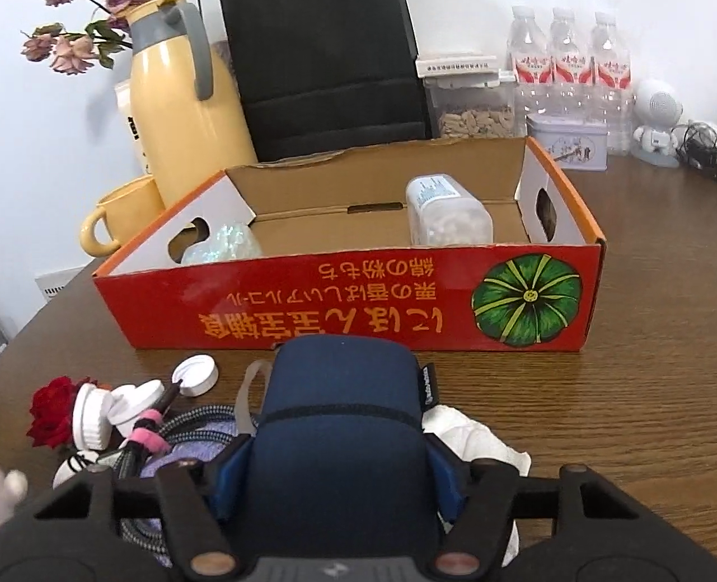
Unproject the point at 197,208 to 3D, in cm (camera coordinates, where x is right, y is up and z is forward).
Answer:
(-15.8, 8.6, 38.7)

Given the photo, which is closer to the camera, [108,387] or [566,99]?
[108,387]

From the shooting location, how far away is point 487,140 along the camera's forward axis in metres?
0.37

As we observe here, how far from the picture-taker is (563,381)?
0.20 metres

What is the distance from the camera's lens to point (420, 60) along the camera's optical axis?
1.445 feet

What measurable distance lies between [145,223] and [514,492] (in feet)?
1.83

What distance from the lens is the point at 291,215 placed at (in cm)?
45.9

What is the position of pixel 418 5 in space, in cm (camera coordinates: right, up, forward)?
(9.6, 44.1, 52.2)

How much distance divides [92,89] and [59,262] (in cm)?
56.7

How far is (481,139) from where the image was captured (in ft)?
1.22

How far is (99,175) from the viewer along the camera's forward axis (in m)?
0.81

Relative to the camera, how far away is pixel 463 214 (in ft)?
0.82

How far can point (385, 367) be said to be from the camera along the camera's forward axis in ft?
0.46

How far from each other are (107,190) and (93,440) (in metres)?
0.84

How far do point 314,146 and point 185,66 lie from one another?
0.22 metres

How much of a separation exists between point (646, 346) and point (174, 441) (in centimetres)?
27.8

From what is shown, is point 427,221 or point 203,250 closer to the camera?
point 427,221

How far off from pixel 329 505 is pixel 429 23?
0.65 metres

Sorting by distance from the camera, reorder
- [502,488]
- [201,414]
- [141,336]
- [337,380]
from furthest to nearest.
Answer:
1. [141,336]
2. [201,414]
3. [337,380]
4. [502,488]

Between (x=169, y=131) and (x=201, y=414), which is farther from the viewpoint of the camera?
(x=169, y=131)

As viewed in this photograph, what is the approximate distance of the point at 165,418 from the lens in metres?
0.23

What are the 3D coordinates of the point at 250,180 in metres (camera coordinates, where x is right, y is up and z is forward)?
(-0.119, 0.126, 0.445)

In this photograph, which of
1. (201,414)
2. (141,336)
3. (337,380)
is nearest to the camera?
(337,380)
